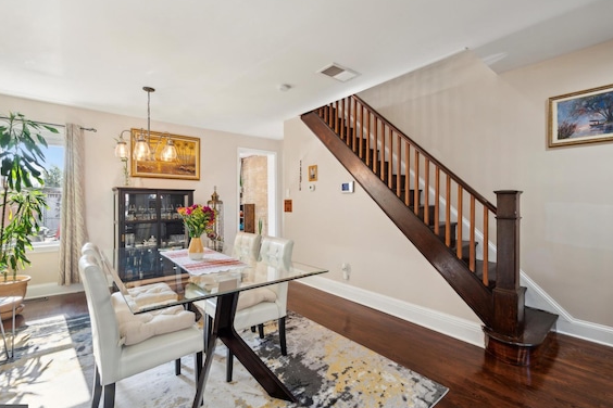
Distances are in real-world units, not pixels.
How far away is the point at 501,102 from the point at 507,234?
1.63m

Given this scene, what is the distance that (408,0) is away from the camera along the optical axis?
1.91m

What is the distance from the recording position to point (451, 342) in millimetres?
2691

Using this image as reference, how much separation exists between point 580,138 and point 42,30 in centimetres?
459

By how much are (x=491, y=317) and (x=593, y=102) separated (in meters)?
2.11

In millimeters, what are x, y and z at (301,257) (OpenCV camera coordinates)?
(-84, 833, 4567)

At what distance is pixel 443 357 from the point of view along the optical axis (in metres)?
2.42

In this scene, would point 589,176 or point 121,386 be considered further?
point 589,176

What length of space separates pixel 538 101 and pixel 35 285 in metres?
6.20

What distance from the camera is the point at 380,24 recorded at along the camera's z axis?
217 centimetres

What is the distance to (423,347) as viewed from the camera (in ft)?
8.46

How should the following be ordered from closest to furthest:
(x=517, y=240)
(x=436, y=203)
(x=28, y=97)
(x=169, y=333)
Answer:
(x=169, y=333), (x=517, y=240), (x=436, y=203), (x=28, y=97)

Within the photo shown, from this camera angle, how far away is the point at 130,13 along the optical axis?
1964 mm

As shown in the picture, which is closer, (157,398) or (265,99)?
(157,398)

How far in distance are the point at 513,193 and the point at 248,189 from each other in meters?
6.86

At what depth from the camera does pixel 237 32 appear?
7.31 ft

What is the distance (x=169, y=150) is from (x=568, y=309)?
4235 millimetres

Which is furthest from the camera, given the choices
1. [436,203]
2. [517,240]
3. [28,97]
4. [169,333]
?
[28,97]

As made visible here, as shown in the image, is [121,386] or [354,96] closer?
[121,386]

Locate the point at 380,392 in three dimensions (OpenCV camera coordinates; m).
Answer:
(0.48, 1.23, 1.96)

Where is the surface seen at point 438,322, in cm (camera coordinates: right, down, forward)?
(130, 117, 294)

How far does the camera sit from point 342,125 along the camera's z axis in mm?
4053

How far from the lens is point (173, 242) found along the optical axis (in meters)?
4.32
